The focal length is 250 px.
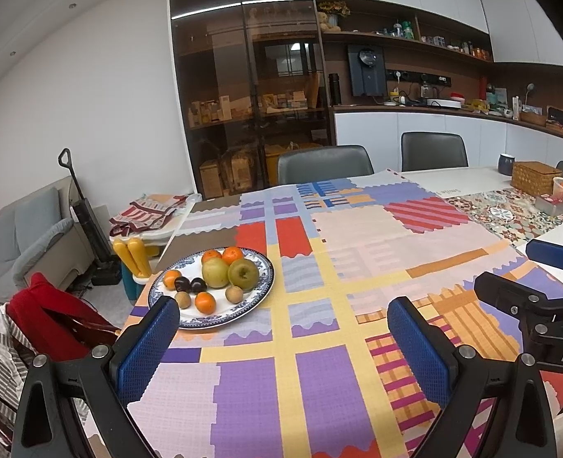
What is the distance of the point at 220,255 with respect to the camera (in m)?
0.45

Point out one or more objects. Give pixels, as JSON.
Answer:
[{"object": "wicker box", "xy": [534, 177]}, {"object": "dark mug", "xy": [506, 164]}]

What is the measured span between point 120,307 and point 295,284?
5.276ft

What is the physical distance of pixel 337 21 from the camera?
4.010ft

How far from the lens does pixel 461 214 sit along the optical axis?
518 millimetres

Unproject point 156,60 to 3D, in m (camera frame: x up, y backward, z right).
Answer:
(1.176, -1.320, -0.883)

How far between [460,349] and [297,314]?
28.7 cm

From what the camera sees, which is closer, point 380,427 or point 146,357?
point 146,357

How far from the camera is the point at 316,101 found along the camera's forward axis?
4.351 ft

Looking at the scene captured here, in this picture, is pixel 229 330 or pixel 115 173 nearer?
pixel 229 330

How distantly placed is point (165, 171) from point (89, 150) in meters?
0.72

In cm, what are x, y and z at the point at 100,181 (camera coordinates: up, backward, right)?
(37.3, -162.7, -144.9)

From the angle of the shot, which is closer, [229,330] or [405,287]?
[229,330]

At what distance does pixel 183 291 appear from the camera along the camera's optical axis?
367 mm

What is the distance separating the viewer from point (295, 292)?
1.241 feet

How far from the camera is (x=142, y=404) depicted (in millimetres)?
211

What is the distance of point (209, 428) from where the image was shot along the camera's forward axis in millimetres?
192

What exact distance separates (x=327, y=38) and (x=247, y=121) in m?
0.79
